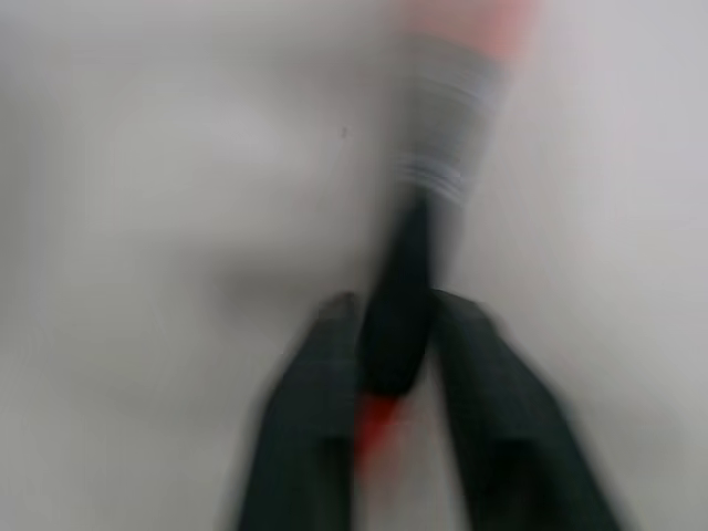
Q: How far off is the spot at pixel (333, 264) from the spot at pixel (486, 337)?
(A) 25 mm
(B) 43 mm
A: (B)
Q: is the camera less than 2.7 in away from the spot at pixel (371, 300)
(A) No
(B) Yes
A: (A)
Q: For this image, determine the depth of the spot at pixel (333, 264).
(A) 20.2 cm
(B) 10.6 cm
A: (B)
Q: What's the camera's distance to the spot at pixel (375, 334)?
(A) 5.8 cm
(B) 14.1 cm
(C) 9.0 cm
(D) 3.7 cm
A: (C)
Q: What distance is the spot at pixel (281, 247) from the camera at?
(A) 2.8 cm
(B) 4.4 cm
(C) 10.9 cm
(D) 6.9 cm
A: (C)
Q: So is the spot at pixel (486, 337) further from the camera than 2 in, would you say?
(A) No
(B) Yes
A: (B)
